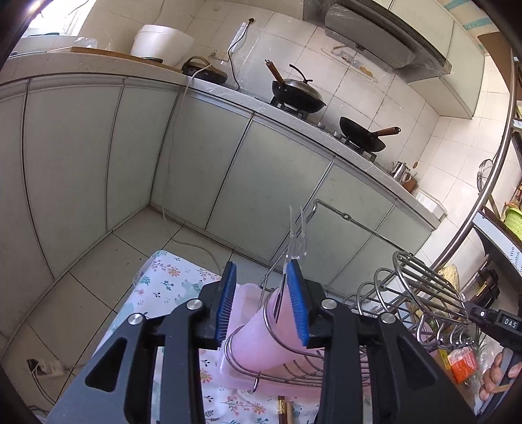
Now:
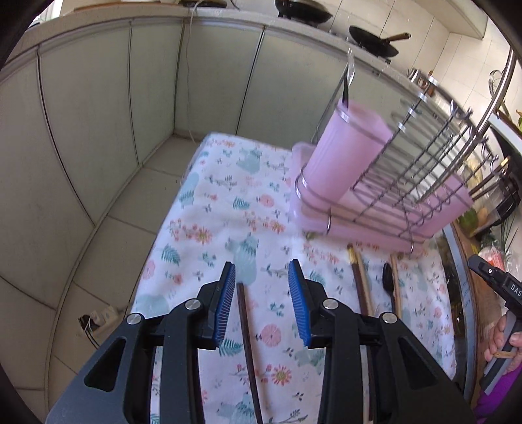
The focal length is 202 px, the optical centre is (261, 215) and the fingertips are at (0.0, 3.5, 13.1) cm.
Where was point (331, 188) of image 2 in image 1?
[253, 365]
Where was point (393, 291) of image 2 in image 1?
out of view
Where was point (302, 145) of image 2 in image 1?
[249, 286]
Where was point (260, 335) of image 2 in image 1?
out of view
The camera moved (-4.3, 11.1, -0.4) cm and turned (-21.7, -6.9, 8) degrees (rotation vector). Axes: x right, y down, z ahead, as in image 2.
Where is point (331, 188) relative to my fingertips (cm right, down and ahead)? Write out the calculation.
Match in image 1: (253, 365)
Lens distortion: too large to triangulate
Estimated depth ~ 21.3 cm
Right of the camera ~ 7.8 cm
Down from the camera ~ -3.0 cm
Offset = (right, down, depth) - fingertips = (7.8, -3.0, 21.3) - (0.0, 3.5, 13.1) = (7.8, -6.5, 8.2) cm
If I closed now, would that point be between the fingertips? no
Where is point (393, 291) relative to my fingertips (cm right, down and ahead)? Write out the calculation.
Match in image 1: out of view, so can't triangulate
Estimated depth ~ 23.5 cm
Right of the camera ~ 19.5 cm
Down from the camera ~ 11.3 cm
Offset = (right, down, depth) - fingertips = (19.5, 11.3, 23.5) - (0.0, 3.5, 13.1) = (19.5, 7.8, 10.4) cm
If I closed now, would that point be between the fingertips? no
